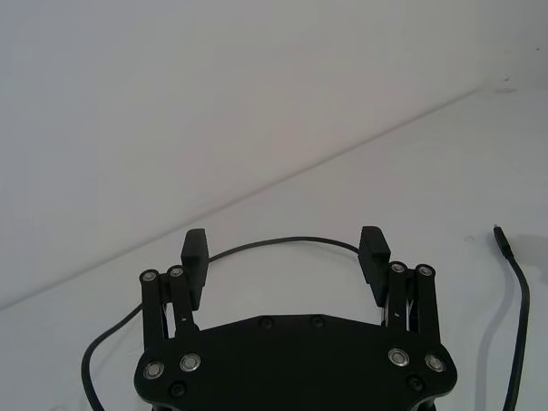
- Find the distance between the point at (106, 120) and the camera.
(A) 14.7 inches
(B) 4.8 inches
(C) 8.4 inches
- (A) 14.7 inches
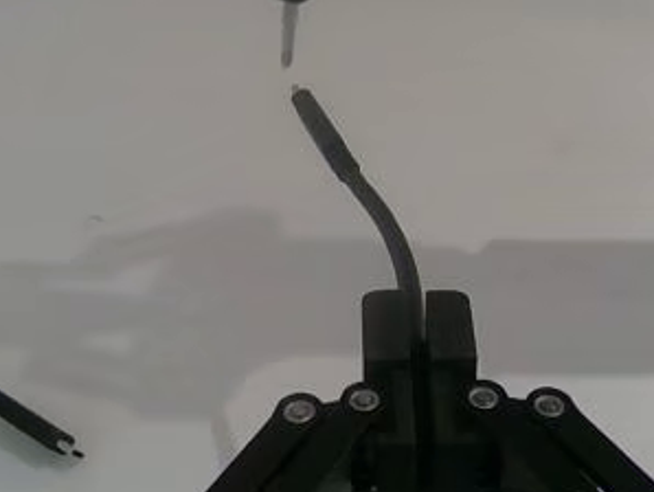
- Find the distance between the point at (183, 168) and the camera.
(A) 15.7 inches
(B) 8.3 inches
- (A) 15.7 inches
